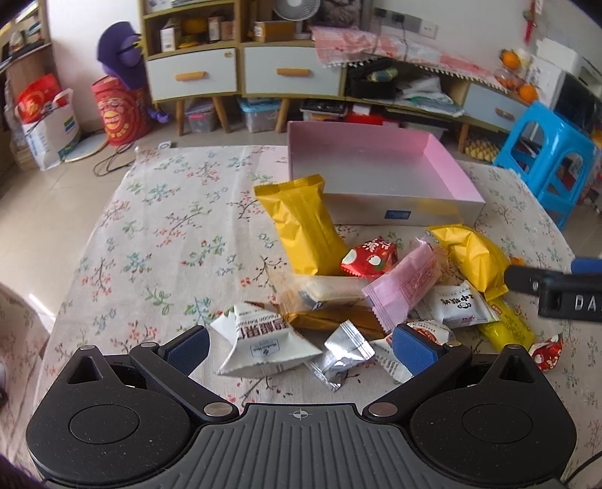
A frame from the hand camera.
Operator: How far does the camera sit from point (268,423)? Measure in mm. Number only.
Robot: 55
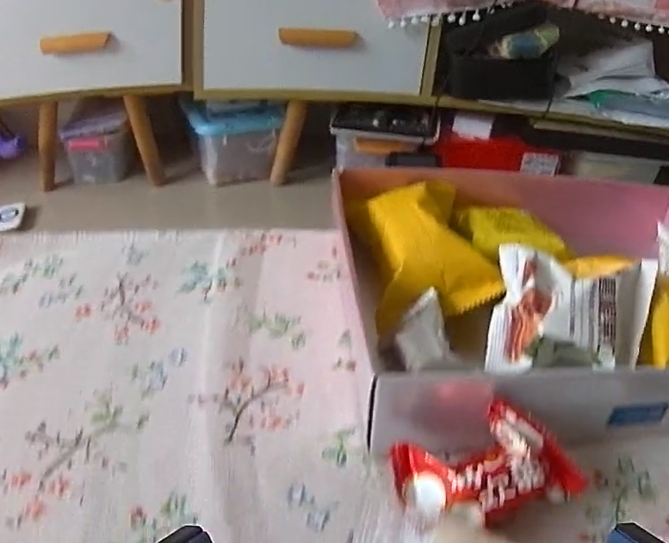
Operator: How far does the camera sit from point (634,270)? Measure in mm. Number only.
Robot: 299
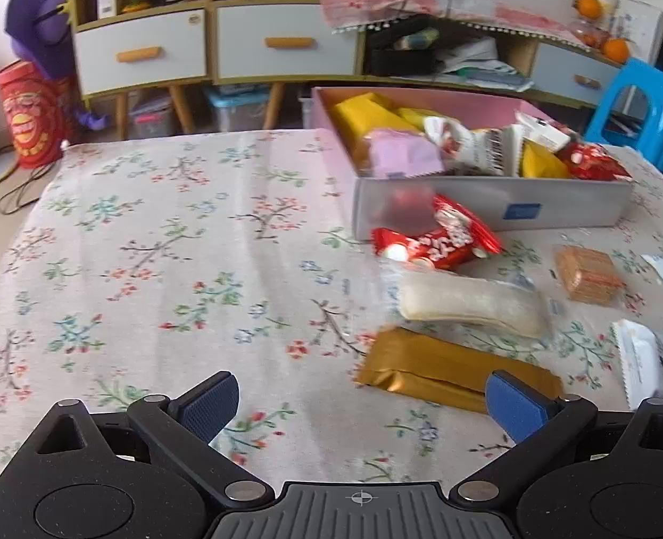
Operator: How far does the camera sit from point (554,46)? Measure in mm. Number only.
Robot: 937
